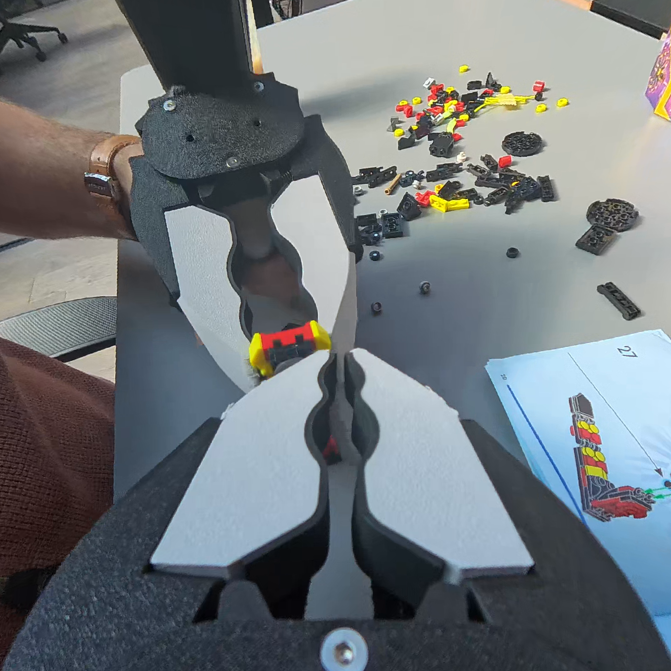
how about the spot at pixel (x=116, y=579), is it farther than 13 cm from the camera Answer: no
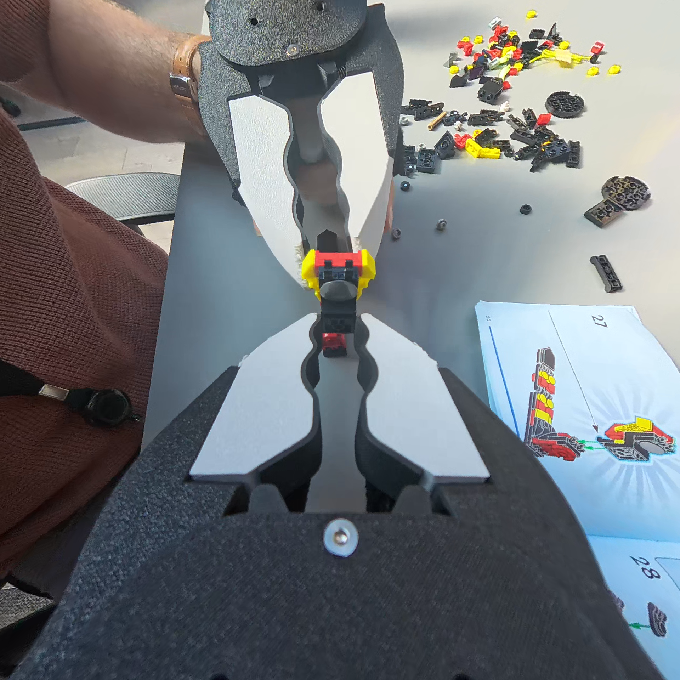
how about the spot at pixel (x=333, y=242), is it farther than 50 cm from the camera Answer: no
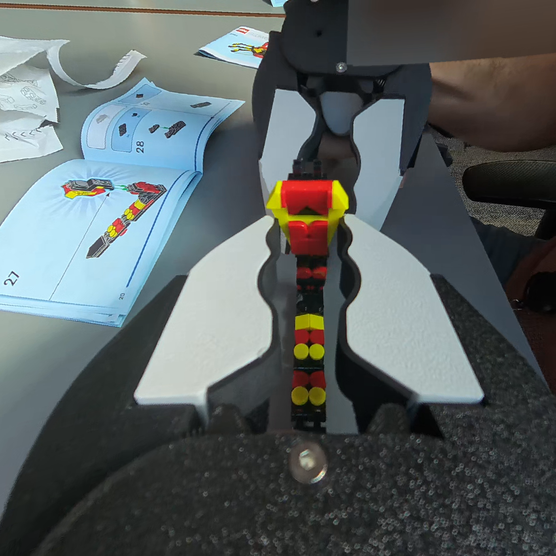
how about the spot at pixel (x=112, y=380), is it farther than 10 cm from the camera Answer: no
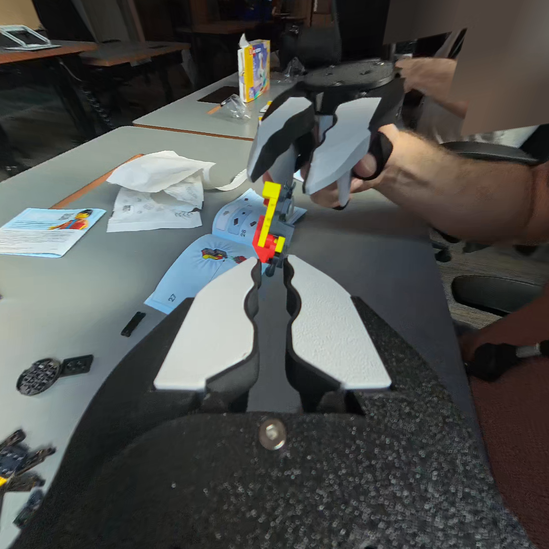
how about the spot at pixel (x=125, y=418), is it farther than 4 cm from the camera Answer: yes
